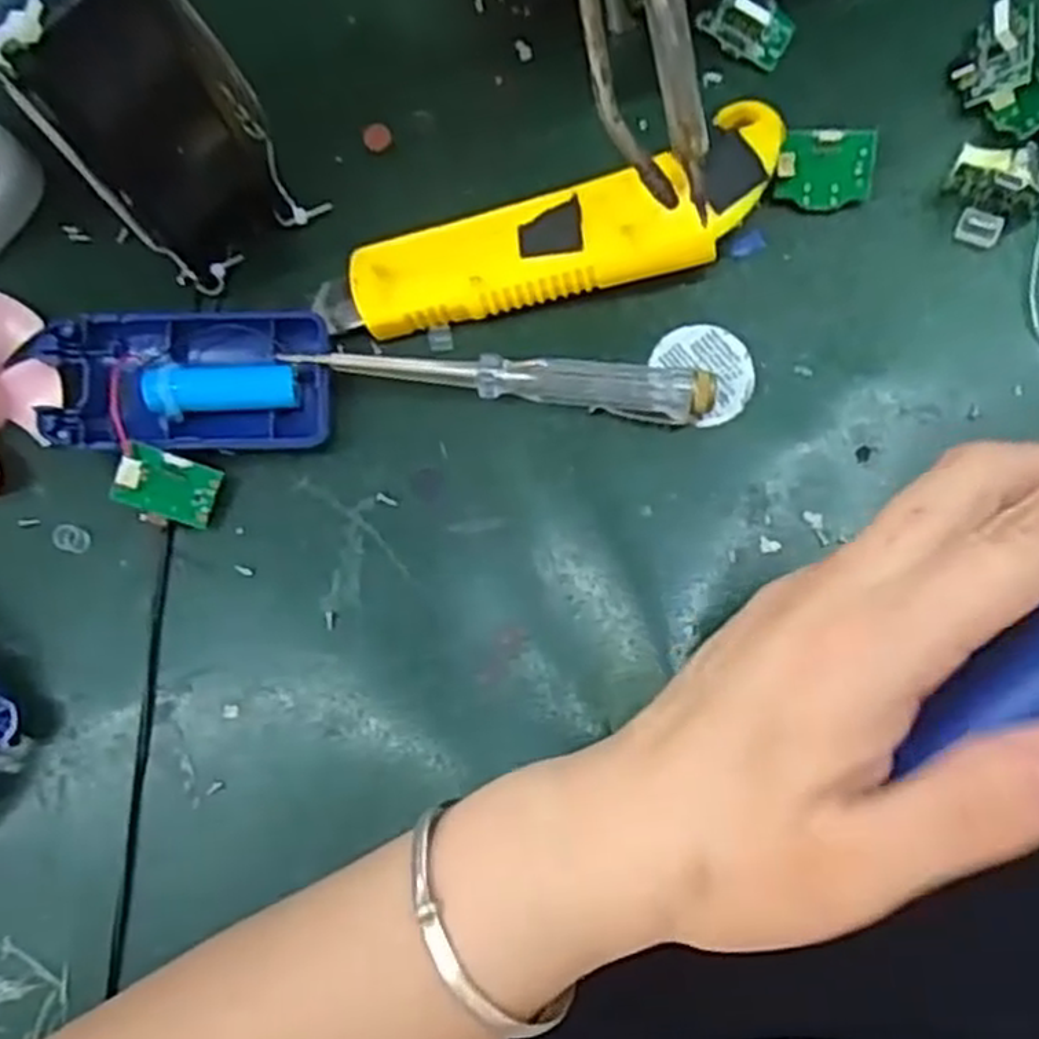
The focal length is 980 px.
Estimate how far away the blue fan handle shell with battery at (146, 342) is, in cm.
32.3
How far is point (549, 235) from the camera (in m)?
0.307
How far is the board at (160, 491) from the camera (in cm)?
31.7
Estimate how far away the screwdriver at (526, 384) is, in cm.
31.7
